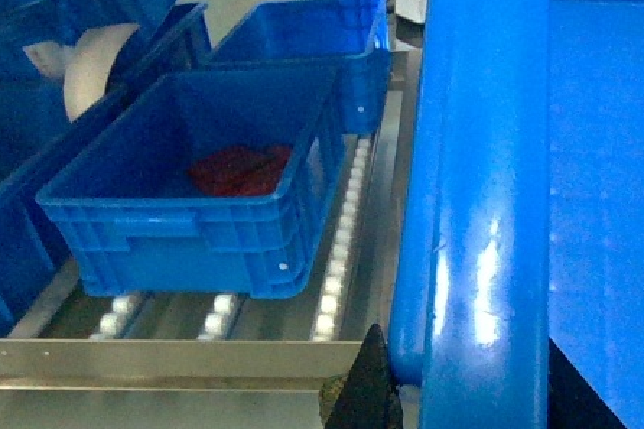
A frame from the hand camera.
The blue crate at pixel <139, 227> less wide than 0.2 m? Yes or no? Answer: No.
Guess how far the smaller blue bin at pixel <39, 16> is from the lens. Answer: 1.077 m.
